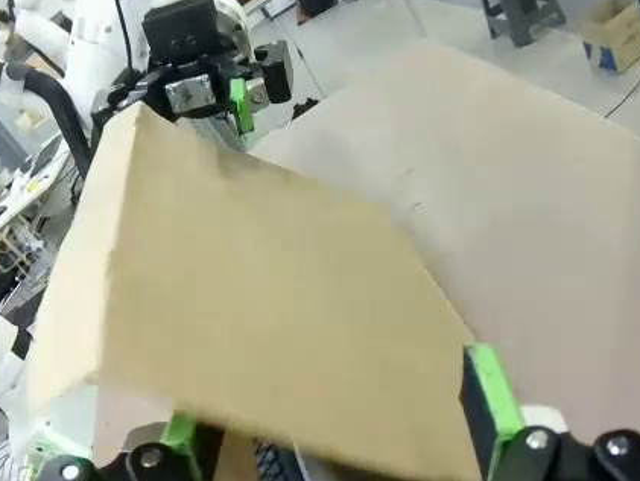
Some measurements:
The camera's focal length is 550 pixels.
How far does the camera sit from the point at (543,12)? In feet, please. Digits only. 7.0
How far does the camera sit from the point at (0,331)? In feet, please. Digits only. 2.0
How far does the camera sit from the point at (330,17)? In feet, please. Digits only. 13.6
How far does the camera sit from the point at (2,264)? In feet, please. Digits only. 9.2
